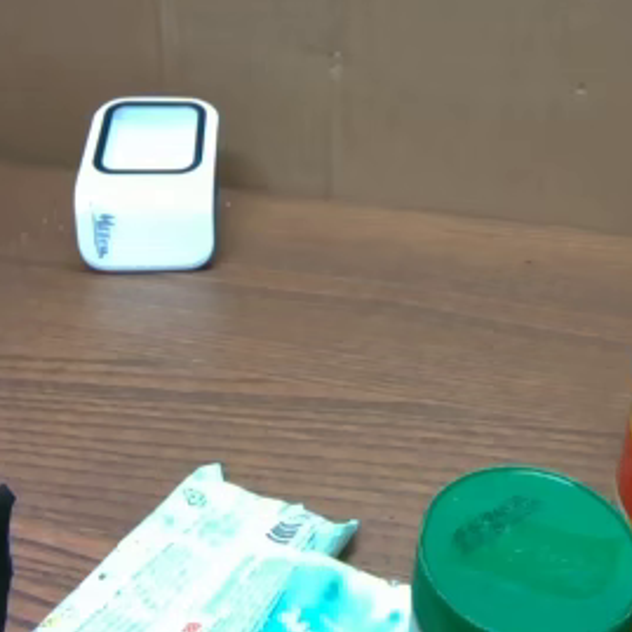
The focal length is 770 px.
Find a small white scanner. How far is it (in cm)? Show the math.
Location: (151, 184)
Opposite edges: (76, 185), (217, 185)
Apparent size = 217 - 76 = 141 px
Physical size ≈ 9.1 cm
Distance from the camera = focal length · physical size / apparent size = 770 · 9.1 / 141 = 49.7 cm
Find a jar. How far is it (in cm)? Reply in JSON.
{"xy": [529, 569], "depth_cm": 20.7}
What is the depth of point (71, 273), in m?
0.51
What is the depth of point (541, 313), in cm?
49.8
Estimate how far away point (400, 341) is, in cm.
45.9
